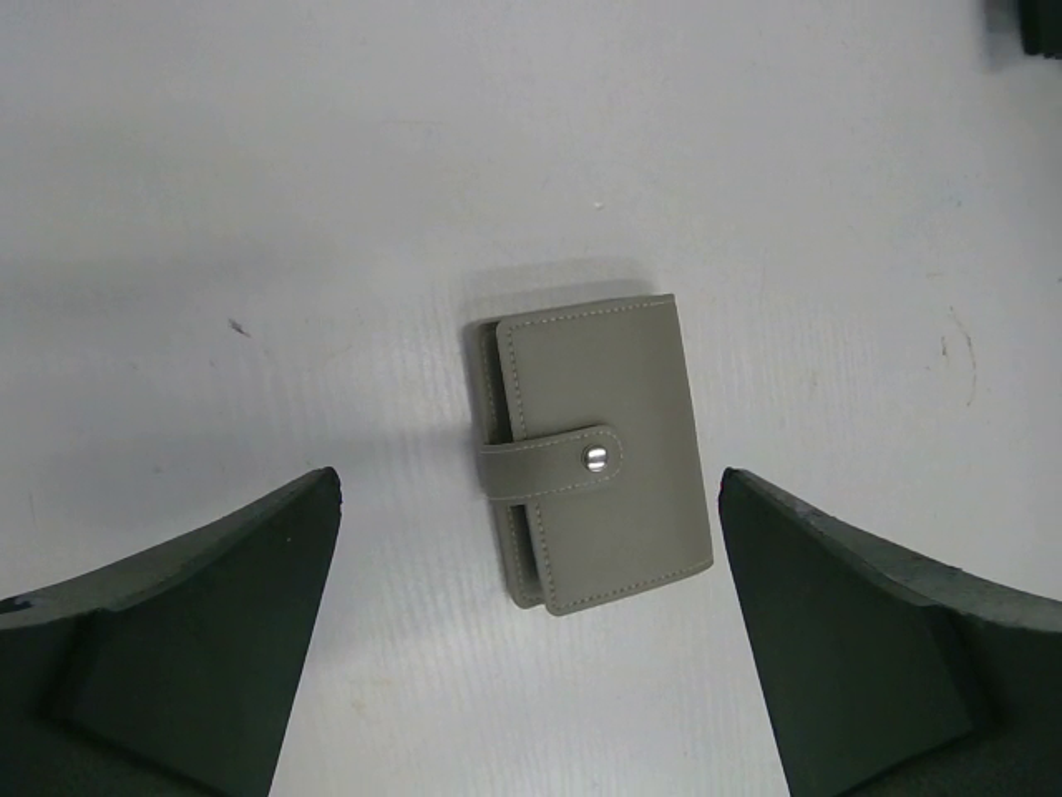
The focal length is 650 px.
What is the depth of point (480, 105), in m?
0.226
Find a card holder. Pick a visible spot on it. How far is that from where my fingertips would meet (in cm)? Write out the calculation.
Where the fingertips would meet: pixel (519, 484), depth ≈ 14.9 cm
Card holder: pixel (591, 480), depth ≈ 22.3 cm
Ahead = object depth − fingertip depth = 22.3 − 14.9 = 7.4 cm
Right of the fingertips ≈ 2.4 cm
Down from the fingertips ≈ 0.7 cm
Distance = √(ahead² + right² + down²) = √(7.4² + 2.4² + 0.7²) = 7.8 cm
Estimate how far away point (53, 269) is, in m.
0.192
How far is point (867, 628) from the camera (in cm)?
8.4
